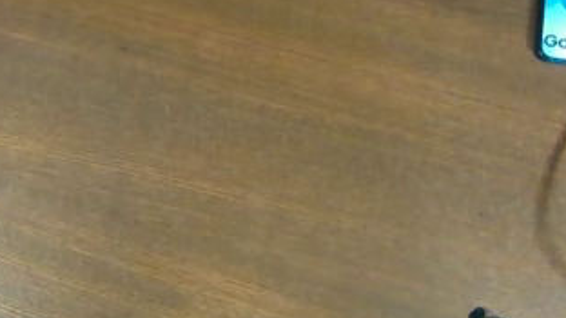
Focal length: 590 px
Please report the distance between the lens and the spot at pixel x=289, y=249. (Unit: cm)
40.2 cm
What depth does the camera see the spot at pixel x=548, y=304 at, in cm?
41.8 cm
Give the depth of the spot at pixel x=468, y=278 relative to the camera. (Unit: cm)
41.4 cm
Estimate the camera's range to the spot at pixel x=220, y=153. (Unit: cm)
40.4 cm
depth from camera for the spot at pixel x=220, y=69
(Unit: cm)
41.1 cm
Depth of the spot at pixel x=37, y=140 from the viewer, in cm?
39.0 cm
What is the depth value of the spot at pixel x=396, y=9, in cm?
43.1 cm
